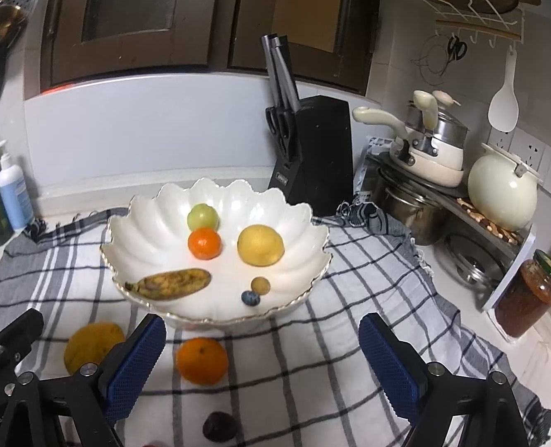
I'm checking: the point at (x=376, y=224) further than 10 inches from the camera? yes
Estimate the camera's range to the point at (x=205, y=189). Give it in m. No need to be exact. 0.41 meters
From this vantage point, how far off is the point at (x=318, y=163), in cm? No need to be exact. 43 centimeters
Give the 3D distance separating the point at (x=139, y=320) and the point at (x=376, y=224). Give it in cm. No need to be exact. 43 centimeters
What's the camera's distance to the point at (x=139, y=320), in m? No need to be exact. 0.24 meters
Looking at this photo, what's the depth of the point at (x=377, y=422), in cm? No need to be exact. 18 centimeters
